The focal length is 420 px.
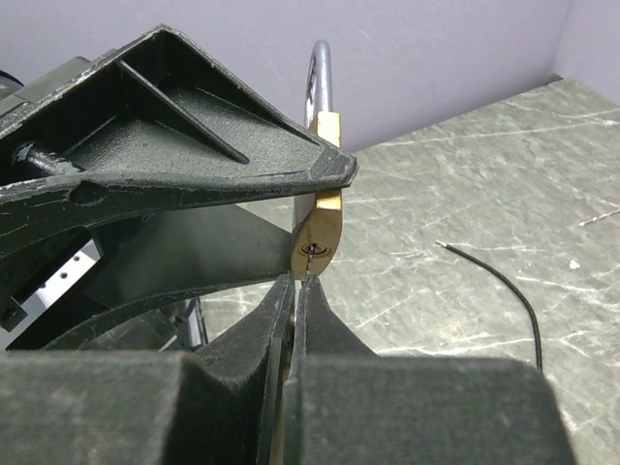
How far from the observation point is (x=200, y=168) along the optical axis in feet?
0.42

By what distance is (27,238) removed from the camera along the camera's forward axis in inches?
4.31

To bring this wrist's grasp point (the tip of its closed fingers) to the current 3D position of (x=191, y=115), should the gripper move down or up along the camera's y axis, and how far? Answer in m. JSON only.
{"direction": "up", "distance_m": 0.055}

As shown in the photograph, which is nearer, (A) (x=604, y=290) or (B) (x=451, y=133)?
(A) (x=604, y=290)

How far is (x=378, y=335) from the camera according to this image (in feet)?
1.55

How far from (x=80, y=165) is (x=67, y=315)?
68 mm

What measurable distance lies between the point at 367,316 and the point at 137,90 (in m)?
0.41

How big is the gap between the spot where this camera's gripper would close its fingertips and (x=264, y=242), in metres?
0.04

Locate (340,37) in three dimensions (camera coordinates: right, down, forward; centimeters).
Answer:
(4.3, -27.5, 58.8)

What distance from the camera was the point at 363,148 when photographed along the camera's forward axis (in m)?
0.74

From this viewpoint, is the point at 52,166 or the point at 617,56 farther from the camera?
the point at 617,56

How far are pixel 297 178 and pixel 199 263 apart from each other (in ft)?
0.23

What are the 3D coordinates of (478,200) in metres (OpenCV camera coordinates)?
(0.232, -0.045, 0.578)

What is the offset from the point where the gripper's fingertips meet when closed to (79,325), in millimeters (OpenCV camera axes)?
(-83, 17, 9)

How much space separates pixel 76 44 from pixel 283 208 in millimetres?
327

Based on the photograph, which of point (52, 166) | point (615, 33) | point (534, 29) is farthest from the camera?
point (534, 29)

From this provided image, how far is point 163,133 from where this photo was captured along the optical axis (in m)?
0.13

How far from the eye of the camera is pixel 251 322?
98mm

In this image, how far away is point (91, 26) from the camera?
0.48 metres

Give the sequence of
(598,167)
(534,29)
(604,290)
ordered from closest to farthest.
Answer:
1. (604,290)
2. (598,167)
3. (534,29)

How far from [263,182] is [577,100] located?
75.0 centimetres

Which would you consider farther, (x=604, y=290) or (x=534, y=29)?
(x=534, y=29)

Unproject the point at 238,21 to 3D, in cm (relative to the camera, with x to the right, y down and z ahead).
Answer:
(-9.0, -26.7, 53.0)

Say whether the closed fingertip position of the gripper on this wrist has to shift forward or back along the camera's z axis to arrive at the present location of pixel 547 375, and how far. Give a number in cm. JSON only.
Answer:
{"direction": "forward", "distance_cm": 26.3}

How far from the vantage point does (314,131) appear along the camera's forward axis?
0.506 ft

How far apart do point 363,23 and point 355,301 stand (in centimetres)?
38.6

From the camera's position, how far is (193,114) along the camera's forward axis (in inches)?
5.53
